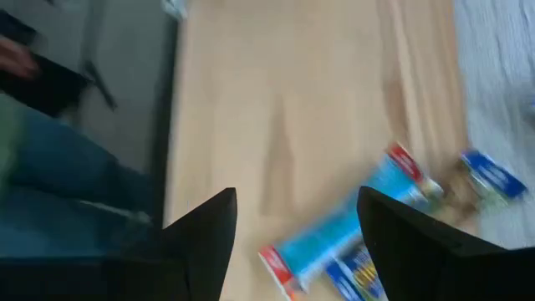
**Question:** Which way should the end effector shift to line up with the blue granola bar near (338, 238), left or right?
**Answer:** right

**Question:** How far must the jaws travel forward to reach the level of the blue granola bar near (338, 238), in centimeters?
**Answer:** 6.4

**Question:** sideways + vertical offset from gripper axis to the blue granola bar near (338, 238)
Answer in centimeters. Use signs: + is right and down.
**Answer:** (3.8, 7.2)

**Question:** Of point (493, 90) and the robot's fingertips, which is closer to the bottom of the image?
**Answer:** the robot's fingertips

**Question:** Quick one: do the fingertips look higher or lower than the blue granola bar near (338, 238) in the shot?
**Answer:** higher

